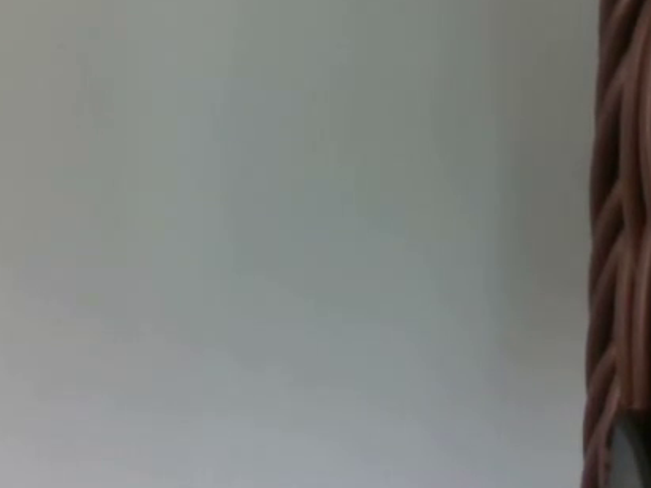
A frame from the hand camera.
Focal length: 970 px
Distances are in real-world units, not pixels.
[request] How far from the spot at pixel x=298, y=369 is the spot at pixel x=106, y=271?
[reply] I'd say 65 mm.
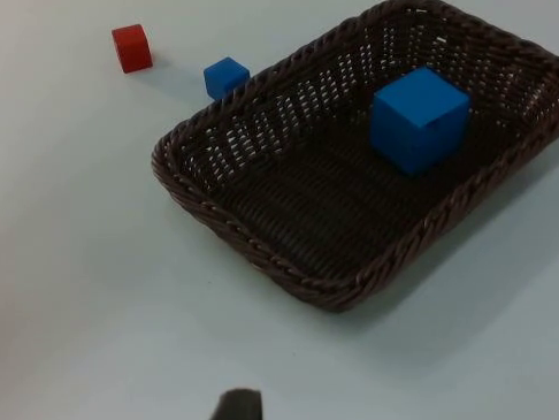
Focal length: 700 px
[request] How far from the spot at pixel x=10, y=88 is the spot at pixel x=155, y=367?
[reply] I'd say 347 mm.
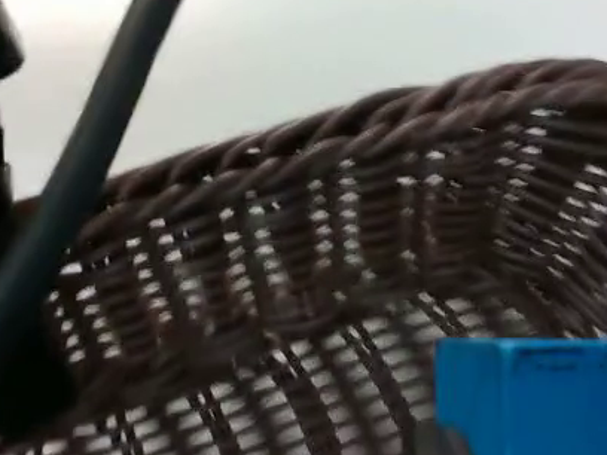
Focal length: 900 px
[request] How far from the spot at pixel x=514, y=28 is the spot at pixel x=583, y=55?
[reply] I'd say 44 mm.
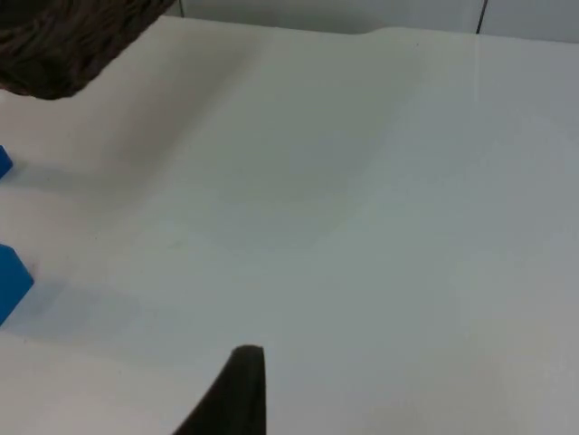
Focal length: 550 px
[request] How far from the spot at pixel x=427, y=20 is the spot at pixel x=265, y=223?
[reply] I'd say 392 mm.
